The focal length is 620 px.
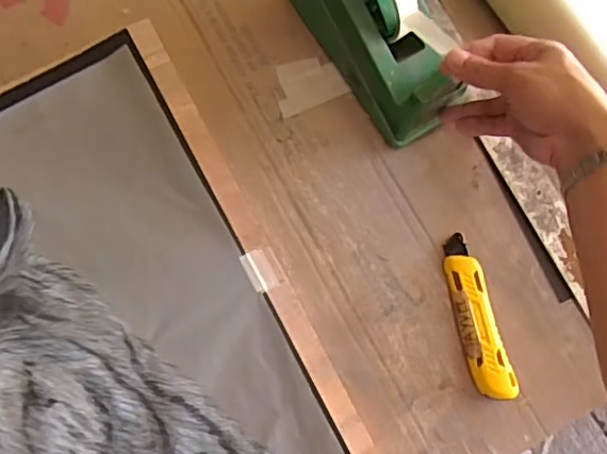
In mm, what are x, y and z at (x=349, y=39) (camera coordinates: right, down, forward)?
(41, -166, 545)

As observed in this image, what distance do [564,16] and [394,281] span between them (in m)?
0.280

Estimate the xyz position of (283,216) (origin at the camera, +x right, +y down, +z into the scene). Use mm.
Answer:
(-18, -10, 576)

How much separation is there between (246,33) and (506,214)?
0.307m

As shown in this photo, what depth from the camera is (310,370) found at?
0.537 meters

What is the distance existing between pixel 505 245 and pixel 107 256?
36.4 cm

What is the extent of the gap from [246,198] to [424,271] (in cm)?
17.8

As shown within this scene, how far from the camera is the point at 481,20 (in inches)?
23.74

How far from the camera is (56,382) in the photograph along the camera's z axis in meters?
0.536

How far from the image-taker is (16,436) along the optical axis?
1.731 ft

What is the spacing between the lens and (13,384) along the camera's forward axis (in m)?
0.537

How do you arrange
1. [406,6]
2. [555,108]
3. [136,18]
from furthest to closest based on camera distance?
[136,18]
[406,6]
[555,108]

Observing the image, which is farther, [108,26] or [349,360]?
[108,26]

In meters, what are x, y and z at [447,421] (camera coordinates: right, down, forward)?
(0.127, 0.171, 0.543)

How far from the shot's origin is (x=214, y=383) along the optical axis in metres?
0.539

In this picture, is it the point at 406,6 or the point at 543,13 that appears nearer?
the point at 406,6

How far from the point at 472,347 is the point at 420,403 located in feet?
0.223

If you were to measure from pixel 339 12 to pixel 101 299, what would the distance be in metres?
0.329

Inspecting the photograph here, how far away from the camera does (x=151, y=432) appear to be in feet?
1.739

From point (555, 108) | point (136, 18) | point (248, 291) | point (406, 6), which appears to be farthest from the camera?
point (136, 18)

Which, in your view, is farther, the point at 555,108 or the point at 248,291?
the point at 248,291

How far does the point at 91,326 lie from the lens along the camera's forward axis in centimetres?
54.6

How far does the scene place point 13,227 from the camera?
564 millimetres
